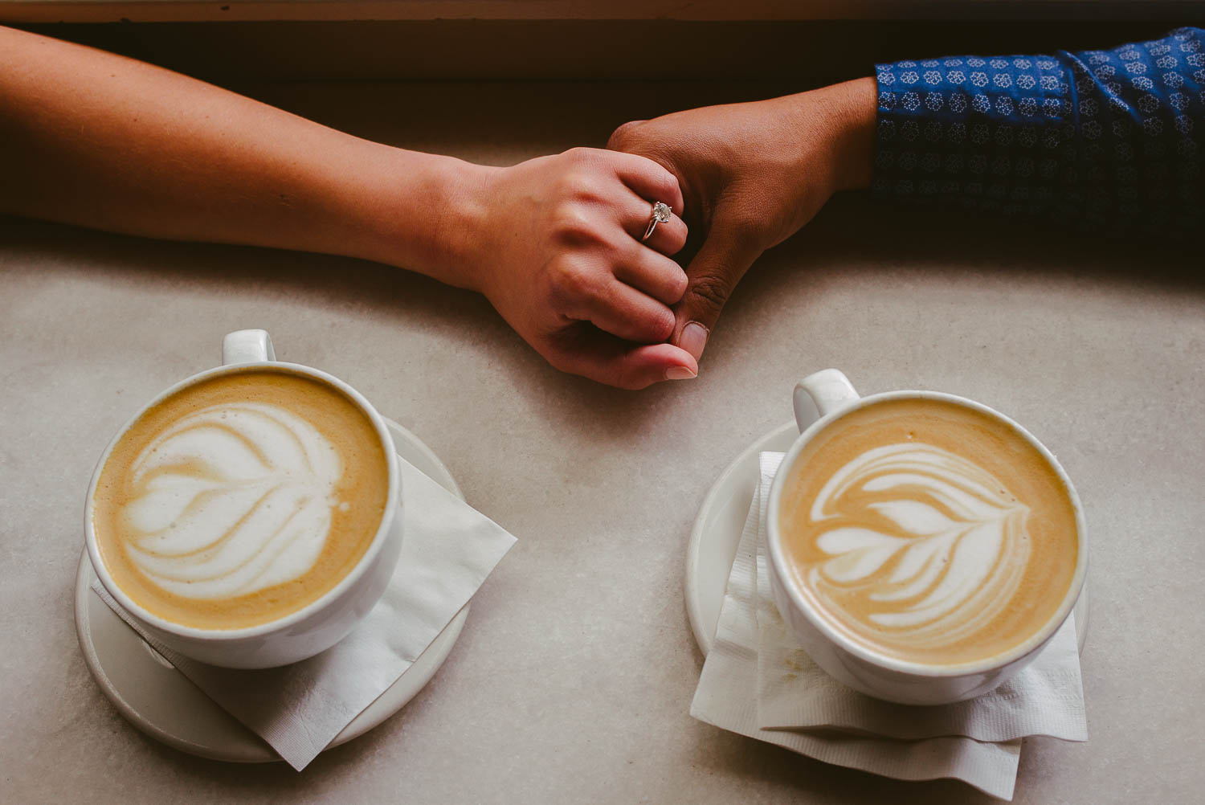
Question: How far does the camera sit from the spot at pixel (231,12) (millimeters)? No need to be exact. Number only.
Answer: 545

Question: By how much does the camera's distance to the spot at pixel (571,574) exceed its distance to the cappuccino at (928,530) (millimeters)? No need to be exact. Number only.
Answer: 71

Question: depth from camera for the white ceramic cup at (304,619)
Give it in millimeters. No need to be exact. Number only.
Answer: 368

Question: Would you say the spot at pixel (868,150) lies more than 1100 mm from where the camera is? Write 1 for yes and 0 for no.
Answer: 0

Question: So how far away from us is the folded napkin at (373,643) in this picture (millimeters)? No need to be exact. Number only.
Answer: 419

